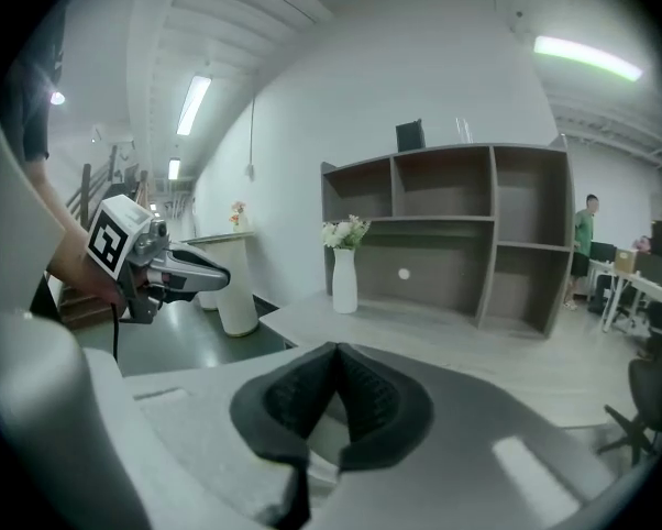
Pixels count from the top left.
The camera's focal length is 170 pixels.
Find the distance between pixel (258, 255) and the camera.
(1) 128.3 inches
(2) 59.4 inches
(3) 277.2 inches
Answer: (2) 59.4 inches
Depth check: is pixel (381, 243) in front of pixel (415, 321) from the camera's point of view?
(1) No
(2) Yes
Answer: (1) No
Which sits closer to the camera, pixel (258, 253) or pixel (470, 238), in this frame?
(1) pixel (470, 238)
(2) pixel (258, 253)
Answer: (1) pixel (470, 238)
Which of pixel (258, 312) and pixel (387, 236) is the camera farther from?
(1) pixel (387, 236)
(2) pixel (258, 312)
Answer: (2) pixel (258, 312)
